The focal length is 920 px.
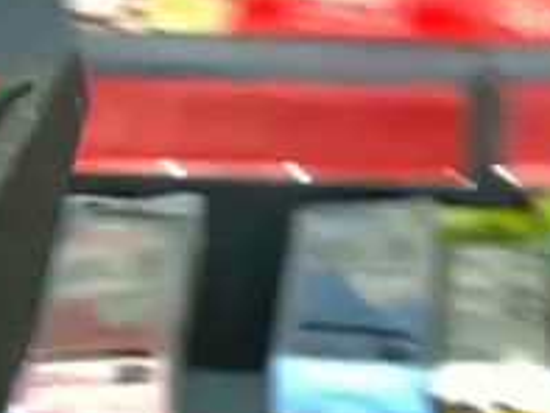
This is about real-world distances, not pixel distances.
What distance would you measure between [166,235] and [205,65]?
1.419 ft

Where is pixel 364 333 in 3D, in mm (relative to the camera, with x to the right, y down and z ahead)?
(74, 98, 722)

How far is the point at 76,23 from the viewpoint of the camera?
393 millimetres

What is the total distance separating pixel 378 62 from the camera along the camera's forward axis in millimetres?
364

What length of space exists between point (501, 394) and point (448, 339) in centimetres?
5.9

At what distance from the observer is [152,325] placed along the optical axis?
2.465 feet

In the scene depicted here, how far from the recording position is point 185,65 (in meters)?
0.374

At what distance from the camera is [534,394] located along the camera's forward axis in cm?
69.0

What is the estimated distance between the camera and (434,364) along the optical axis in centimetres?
70.8

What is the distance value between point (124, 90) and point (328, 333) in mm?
393

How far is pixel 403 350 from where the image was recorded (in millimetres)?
710

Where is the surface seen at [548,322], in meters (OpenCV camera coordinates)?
(0.225, 0.094, 0.734)

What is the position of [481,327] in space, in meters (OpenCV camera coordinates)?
(0.167, 0.096, 0.722)

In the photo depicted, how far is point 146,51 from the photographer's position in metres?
0.380

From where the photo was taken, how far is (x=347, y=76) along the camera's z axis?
1.185 ft
